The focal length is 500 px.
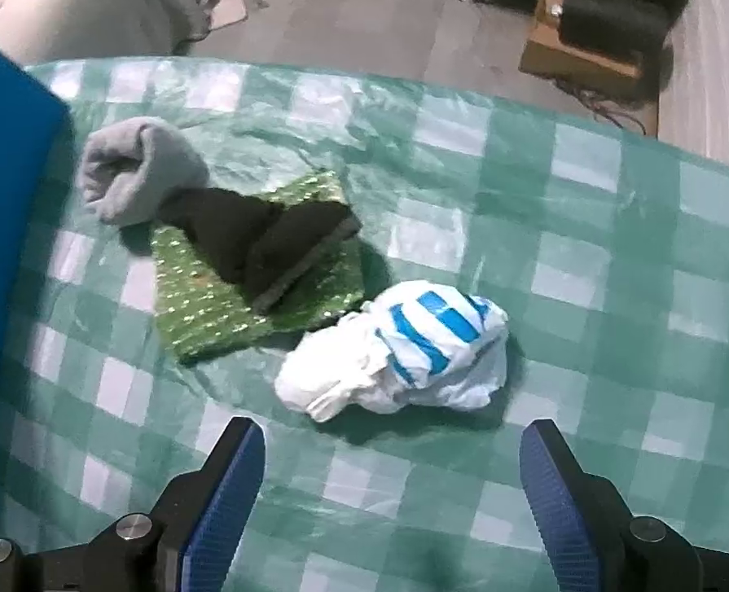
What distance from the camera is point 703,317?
0.195 m

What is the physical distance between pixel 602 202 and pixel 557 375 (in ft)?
0.273

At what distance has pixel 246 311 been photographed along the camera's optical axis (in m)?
0.217

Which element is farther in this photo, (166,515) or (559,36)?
(559,36)

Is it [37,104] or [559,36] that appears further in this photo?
[559,36]

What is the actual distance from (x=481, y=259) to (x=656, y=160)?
104mm

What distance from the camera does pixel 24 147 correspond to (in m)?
0.252

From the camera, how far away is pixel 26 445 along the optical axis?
24.3 cm

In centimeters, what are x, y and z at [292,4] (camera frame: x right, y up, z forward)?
(-18.1, 69.7, 105.4)

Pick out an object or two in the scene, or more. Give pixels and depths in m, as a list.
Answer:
- green checked table [658,298]: 0.201 m
- green sparkly cloth [219,307]: 0.222 m
- black sock [252,230]: 0.193 m
- rolled grey sock [140,168]: 0.219 m

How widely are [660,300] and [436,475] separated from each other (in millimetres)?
129

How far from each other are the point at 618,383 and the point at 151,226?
0.236 m

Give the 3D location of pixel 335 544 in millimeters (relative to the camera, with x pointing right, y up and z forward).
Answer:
(-14, -111, 207)

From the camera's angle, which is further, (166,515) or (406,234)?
(406,234)

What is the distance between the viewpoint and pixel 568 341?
0.675 ft

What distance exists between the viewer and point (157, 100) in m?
0.262

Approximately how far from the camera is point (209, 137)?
25.2cm

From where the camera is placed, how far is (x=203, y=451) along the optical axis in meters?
0.224
